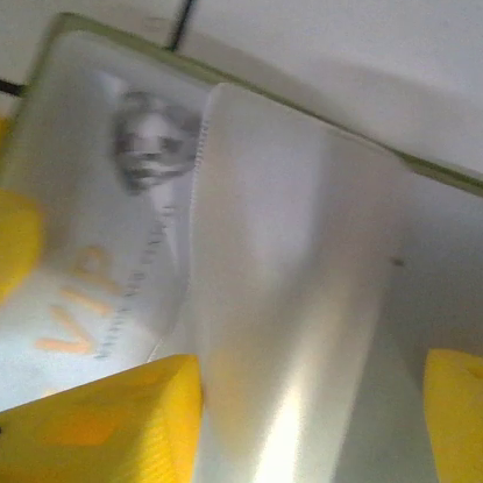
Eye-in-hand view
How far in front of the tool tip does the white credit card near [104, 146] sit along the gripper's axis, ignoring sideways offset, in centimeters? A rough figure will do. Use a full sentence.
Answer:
Measured along the approach axis, the fingertips are short of the white credit card near [104, 146] by 3 centimeters.
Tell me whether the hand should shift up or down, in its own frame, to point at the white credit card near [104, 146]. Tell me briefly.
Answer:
It's up in the gripper's frame.
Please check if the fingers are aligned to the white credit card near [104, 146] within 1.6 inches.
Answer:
No
